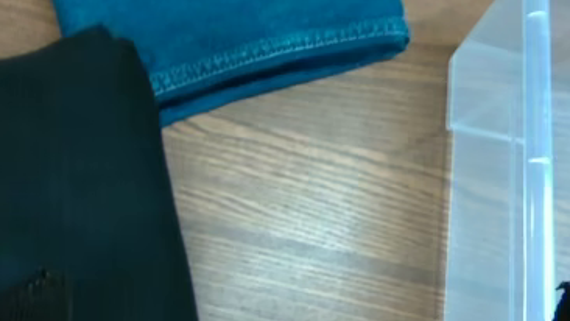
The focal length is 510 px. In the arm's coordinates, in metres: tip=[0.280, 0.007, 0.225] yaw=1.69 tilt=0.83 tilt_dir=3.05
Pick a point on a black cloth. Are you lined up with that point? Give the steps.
Black cloth: at (30, 179)
Where the gripper would land if it went straight down: (223, 303)
Gap right in the picture ≈ -0.105 m
Gap up in the picture ≈ 0.059 m
Picture right, in the arm's axes = (cos(yaw), sin(yaw)) = (cos(1.69), sin(1.69)) = (-0.119, 0.993)
Picture up, in the arm's axes = (-sin(yaw), cos(yaw)) = (-0.993, -0.119)
Move = gap right * picture right + gap up * picture up = -0.105 * (-0.119, 0.993) + 0.059 * (-0.993, -0.119) = (-0.046, -0.111) m
Target = tip + move = (0.280, 0.007) + (-0.046, -0.111) = (0.234, -0.104) m
Length of the move = sqrt((-0.046)^2 + (-0.111)^2) = 0.120 m
Lined up (within 0.02 m)? 0.120 >= 0.02, so no
